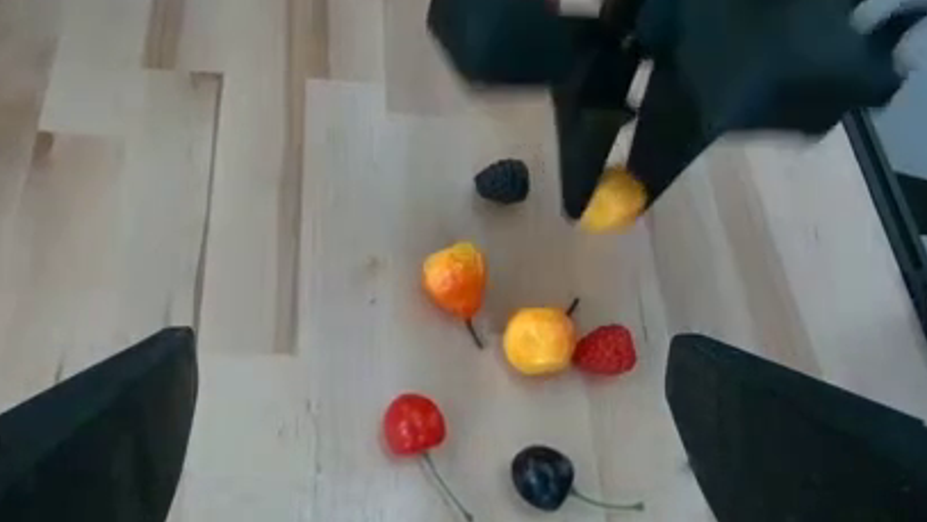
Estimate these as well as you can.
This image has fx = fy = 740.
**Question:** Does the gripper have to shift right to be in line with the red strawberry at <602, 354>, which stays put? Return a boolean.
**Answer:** True

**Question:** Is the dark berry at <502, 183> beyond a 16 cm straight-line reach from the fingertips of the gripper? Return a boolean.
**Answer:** True

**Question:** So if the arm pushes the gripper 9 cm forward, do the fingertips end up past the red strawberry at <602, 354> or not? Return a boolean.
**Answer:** False

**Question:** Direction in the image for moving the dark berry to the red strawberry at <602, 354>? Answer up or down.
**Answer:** Down.

